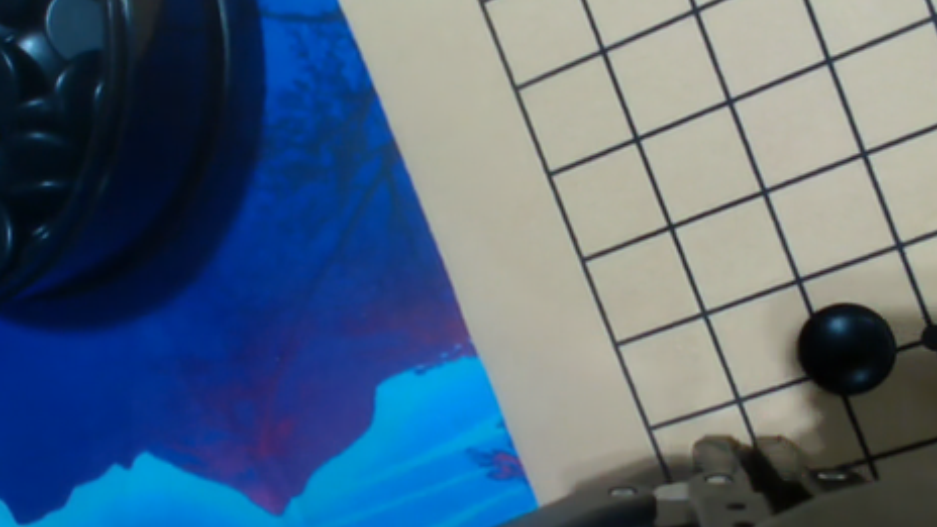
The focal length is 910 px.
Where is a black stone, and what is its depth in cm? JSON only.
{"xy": [847, 348], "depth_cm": 21.2}
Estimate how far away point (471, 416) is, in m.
0.238
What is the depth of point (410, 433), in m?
0.242
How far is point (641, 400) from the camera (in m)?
0.228
